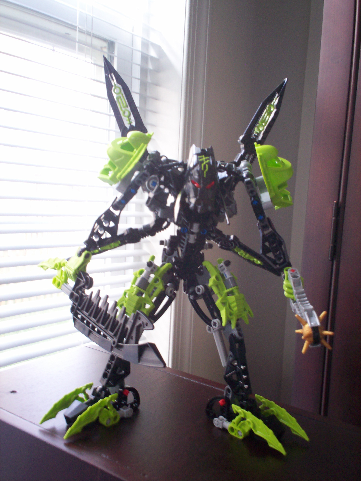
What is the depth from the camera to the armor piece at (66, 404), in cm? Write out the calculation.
Edges: (39, 423), (92, 382)
Real size parallel to the image plane ≈ 5.5 cm
Size in pixels = √((92 - 39)² + (423 - 382)²) = 67 px
Focal length ≈ 500 px
Distance = focal length · real size / size in pixels = 500 · 5.5 / 67 = 41.0 cm
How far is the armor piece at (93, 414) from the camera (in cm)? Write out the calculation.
Edges: (63, 438), (119, 414)
Real size parallel to the image plane ≈ 4.7 cm
Size in pixels = √((119 - 63)² + (438 - 414)²) = 61 px
Distance = focal length · real size / size in pixels = 500 · 4.7 / 61 = 38.5 cm
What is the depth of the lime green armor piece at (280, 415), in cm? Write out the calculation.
Edges: (255, 394), (309, 440)
Real size parallel to the image plane ≈ 5.7 cm
Size in pixels = √((309 - 255)² + (440 - 394)²) = 71 px
Distance = focal length · real size / size in pixels = 500 · 5.7 / 71 = 40.1 cm
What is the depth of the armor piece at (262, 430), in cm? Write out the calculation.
Edges: (229, 424), (286, 453)
Real size parallel to the image plane ≈ 4.9 cm
Size in pixels = √((286 - 229)² + (453 - 424)²) = 64 px
Distance = focal length · real size / size in pixels = 500 · 4.9 / 64 = 38.3 cm
